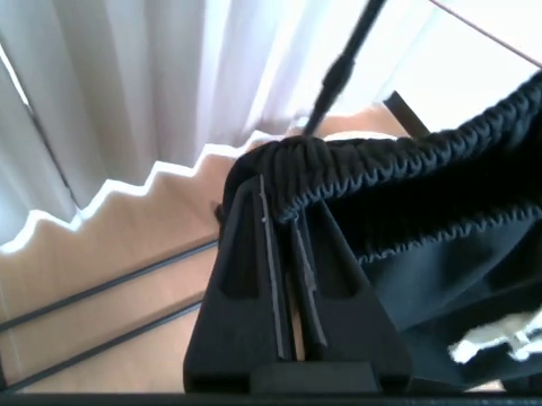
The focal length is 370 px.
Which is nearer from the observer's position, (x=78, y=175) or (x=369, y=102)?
(x=78, y=175)

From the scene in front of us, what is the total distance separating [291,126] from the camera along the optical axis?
1.361 metres

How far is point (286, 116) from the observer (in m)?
1.279

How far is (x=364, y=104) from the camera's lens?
1.514 meters

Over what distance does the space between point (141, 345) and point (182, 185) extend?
0.538 m

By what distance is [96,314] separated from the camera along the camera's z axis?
39.79 inches

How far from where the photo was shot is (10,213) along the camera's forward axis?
0.992 meters

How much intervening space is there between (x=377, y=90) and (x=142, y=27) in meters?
0.990

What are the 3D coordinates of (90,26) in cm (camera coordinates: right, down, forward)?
(-33.3, -32.8, 65.8)

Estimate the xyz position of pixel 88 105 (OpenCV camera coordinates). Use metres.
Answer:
(-0.429, -0.230, 0.837)

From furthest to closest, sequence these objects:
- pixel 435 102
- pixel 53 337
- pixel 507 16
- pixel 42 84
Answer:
pixel 435 102 → pixel 507 16 → pixel 53 337 → pixel 42 84

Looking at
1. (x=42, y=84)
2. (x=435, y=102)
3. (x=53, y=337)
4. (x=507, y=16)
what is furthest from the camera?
(x=435, y=102)

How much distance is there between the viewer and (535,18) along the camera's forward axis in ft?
3.929

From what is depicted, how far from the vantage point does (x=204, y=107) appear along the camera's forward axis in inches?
39.65

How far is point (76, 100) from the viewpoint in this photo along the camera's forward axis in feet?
2.635

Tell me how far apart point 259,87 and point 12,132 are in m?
0.629

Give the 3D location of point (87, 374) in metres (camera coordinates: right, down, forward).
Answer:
(-0.486, 0.456, 0.939)

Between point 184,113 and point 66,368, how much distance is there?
0.750 metres

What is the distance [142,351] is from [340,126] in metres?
1.080

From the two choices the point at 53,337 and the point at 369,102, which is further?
the point at 369,102

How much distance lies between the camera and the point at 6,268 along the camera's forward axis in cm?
100.4

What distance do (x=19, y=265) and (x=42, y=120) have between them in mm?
497

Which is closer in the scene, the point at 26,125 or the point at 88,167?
the point at 26,125
